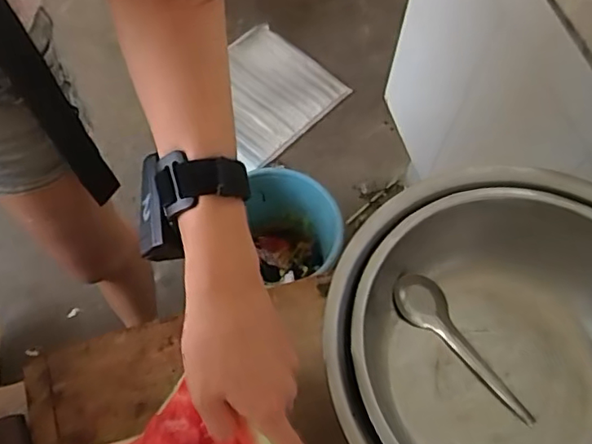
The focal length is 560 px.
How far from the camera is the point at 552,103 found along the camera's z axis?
66.3 cm

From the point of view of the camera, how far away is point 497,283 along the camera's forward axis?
0.54m

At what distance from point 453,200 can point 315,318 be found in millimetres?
167

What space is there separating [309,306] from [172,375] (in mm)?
144

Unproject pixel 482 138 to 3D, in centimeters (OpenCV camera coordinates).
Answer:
(27.9, -12.2, 85.3)

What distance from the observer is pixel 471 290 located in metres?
0.54

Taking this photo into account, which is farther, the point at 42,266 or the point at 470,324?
the point at 42,266

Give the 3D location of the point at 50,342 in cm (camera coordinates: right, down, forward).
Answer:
(-53.2, 26.3, 119.1)

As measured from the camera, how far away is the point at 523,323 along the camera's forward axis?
0.54m

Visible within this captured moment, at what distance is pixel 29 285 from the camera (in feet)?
3.95

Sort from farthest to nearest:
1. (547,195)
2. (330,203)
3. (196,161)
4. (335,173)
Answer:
(335,173), (330,203), (547,195), (196,161)

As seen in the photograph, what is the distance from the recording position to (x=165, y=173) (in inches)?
13.21

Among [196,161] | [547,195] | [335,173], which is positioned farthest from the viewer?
[335,173]

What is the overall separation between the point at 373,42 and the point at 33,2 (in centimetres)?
135.3

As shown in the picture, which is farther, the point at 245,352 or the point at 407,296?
the point at 407,296

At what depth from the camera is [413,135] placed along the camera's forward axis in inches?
42.42

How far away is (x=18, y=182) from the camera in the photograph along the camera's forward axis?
0.52m

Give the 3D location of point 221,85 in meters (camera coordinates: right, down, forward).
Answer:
(-0.046, -0.083, 0.351)

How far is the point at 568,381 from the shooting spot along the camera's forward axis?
0.50m

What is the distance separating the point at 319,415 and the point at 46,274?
914 millimetres

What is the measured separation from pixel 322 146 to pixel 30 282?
0.80m

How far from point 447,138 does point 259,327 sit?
0.70 m
